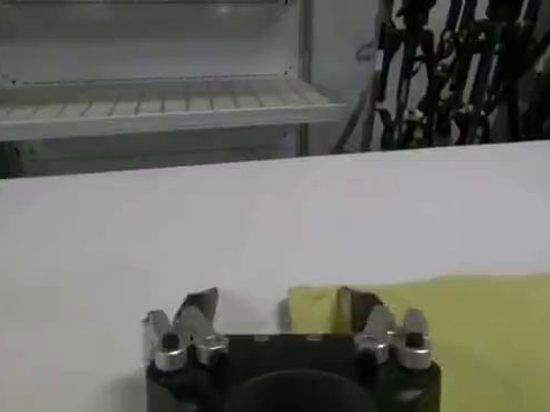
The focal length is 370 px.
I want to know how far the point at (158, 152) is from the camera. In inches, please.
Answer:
45.6 in
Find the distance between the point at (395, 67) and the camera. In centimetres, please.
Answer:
106.7 cm
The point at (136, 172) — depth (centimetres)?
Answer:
38.8 cm
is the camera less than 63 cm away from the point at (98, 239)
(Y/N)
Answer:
Y
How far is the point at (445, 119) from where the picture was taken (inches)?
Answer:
43.8 in
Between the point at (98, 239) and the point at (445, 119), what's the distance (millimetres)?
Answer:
1085 mm
